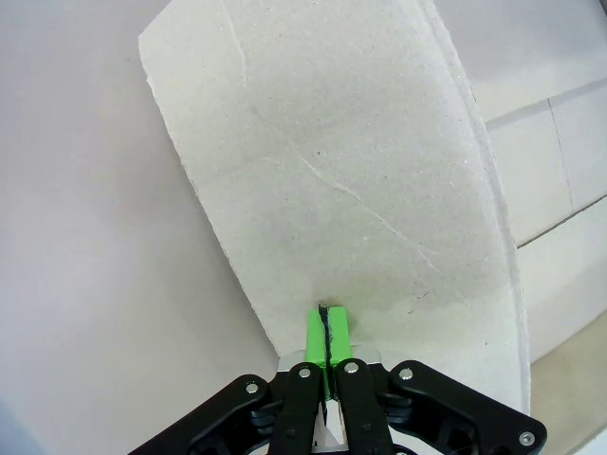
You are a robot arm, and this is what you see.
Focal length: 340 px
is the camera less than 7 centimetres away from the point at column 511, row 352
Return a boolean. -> False
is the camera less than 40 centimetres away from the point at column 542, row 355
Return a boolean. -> True
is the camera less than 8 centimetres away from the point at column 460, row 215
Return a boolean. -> False
